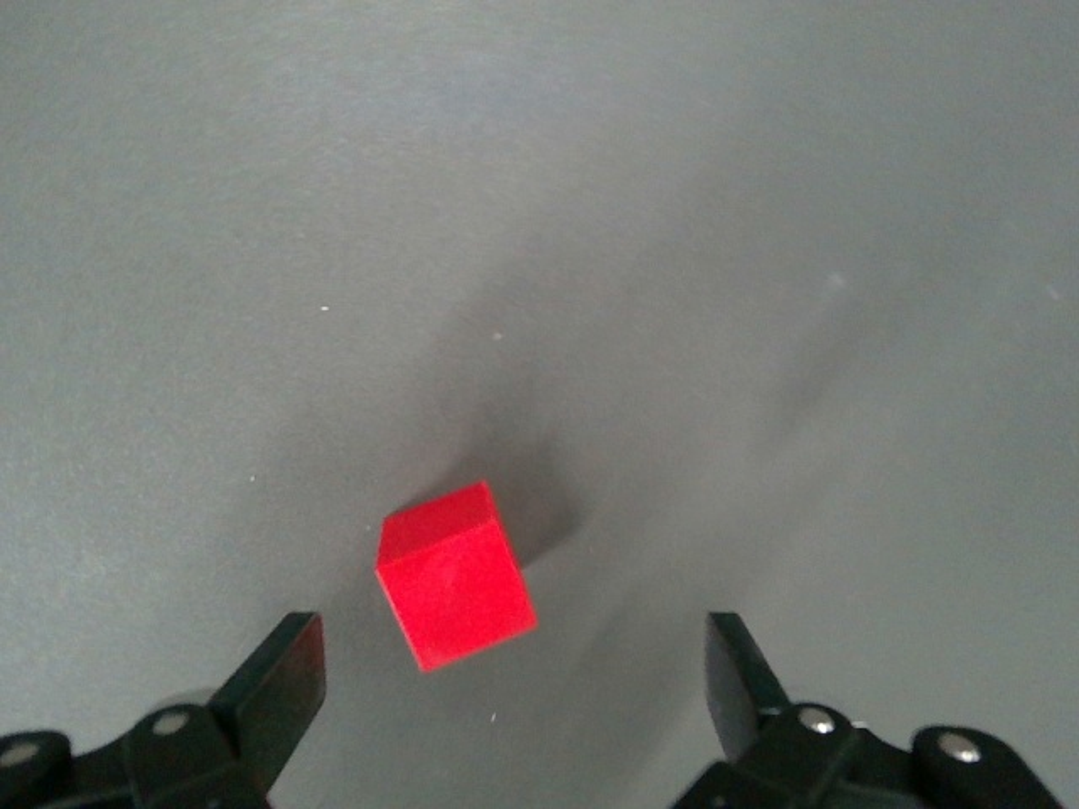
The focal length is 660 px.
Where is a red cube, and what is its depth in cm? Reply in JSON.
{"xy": [447, 572], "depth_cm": 17.0}
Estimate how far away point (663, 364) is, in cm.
21.1
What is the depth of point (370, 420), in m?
0.198
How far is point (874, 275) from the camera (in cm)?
21.7
